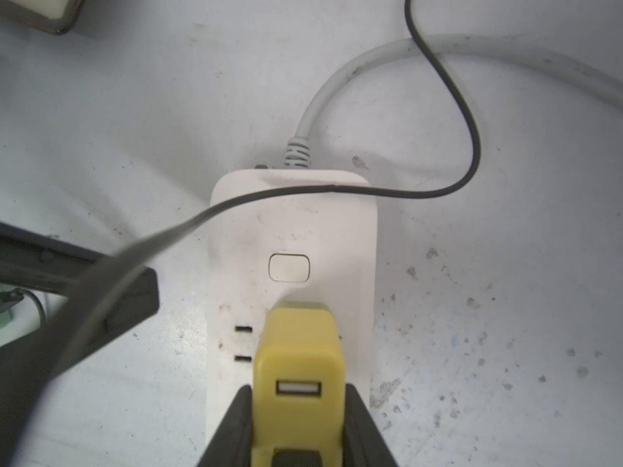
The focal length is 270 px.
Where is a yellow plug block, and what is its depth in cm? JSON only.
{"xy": [298, 362], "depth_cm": 7.4}
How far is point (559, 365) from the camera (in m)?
0.135
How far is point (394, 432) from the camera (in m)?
0.144
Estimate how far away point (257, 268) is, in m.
0.116
